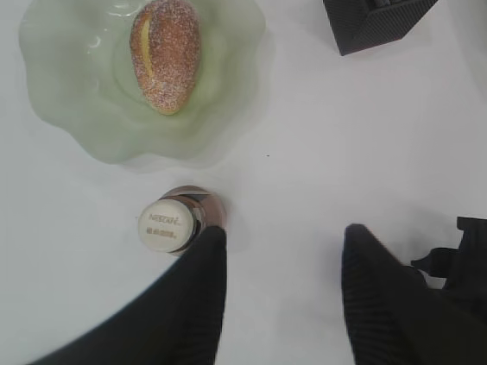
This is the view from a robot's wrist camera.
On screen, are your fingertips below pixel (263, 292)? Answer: no
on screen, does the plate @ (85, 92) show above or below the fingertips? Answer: above
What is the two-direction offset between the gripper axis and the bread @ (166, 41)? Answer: left 10.2 centimetres; up 2.2 centimetres
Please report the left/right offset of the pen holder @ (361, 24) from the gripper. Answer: right 7.0 centimetres
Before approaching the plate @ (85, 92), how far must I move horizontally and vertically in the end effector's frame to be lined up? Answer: left 19.0 centimetres; down 2.9 centimetres
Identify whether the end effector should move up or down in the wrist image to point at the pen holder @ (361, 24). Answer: up
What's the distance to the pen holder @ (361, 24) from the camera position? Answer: 37.3 centimetres
